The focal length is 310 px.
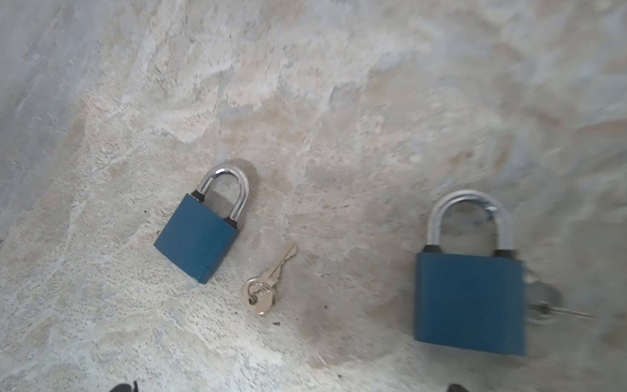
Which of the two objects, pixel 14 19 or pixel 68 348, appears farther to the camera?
pixel 14 19

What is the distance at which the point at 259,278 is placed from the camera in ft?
0.562

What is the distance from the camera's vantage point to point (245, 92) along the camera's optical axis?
0.203m

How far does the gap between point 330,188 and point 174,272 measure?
10.3 cm

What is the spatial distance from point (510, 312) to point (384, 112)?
0.369 feet

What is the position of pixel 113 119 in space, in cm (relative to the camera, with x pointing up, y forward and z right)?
(4.9, 20.9, -14.0)

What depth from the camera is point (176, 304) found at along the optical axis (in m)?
0.172

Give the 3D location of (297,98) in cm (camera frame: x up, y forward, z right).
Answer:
(5.5, 19.8, -1.1)

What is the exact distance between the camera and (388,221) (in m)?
0.173

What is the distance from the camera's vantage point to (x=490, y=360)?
0.152 metres

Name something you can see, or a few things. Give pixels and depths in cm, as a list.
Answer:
- loose brass key [268,282]: 17.0 cm

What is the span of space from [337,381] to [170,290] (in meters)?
0.105

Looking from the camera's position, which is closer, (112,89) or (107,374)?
(107,374)

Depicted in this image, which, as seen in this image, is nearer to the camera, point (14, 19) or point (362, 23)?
point (362, 23)

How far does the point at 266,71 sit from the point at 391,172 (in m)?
0.099

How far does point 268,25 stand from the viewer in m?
0.214

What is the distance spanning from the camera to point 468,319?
0.468 feet

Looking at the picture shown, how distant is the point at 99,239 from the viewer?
0.187 m
